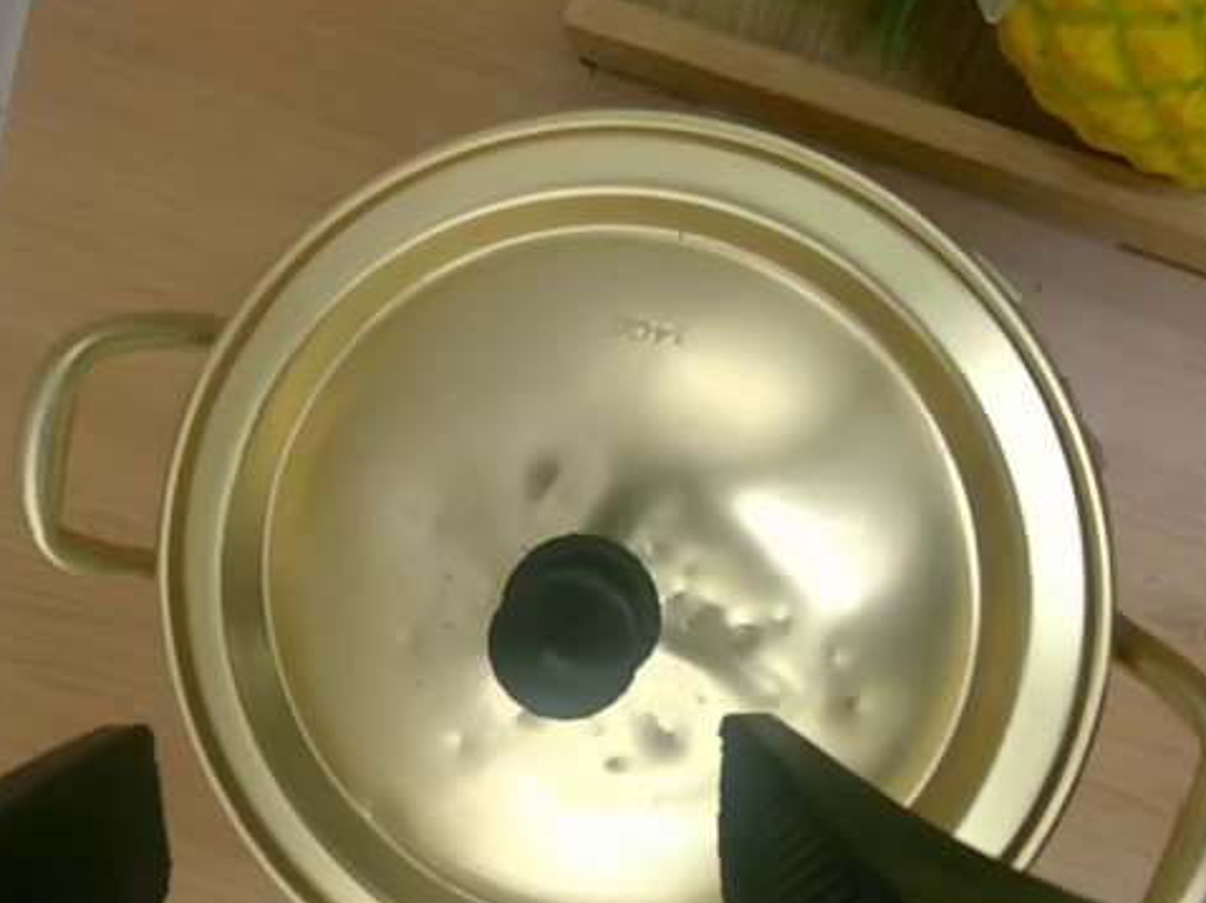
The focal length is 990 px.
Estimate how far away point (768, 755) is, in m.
0.105
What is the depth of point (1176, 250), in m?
0.208
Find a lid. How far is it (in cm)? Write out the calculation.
Position in the image: (624, 432)
Edges: (240, 826), (1015, 314)
Apparent span = sqrt((1015 - 240)^2 + (826 - 314)^2) = 929 px
Actual span: about 17.0 cm
Distance from the camera = focal length * actual span / apparent span = 990 * 17.0 / 929 = 18.1 cm
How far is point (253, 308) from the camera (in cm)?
17.9
